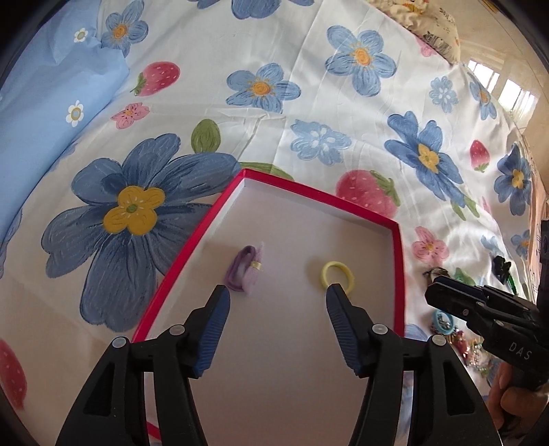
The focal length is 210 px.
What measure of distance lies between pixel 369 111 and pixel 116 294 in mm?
545

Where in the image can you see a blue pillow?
(51, 113)

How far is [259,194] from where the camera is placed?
262 millimetres

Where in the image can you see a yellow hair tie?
(338, 274)

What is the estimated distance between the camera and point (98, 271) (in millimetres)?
159

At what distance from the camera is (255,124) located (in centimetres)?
31.8

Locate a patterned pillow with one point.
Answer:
[432, 24]

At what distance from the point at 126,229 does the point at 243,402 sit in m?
0.211

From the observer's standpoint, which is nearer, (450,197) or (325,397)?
(325,397)

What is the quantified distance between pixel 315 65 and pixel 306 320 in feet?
1.467

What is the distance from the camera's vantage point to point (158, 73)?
0.308 metres

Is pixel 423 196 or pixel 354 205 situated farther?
pixel 423 196

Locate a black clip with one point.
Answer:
(501, 268)

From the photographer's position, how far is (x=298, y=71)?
0.335 metres

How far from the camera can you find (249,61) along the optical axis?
0.318 metres

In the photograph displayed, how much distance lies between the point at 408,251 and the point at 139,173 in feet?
1.268

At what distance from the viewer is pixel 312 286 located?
0.203 meters

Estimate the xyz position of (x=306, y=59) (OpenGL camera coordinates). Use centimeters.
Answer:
(5.7, 35.2, -31.2)

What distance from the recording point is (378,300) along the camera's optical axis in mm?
203

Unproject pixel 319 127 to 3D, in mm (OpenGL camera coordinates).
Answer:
(74, 192, -340)

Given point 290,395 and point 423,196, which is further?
point 423,196

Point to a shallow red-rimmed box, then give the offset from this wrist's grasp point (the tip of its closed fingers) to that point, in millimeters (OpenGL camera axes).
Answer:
(192, 236), offset (-78, 33, -53)

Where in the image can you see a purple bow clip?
(243, 269)
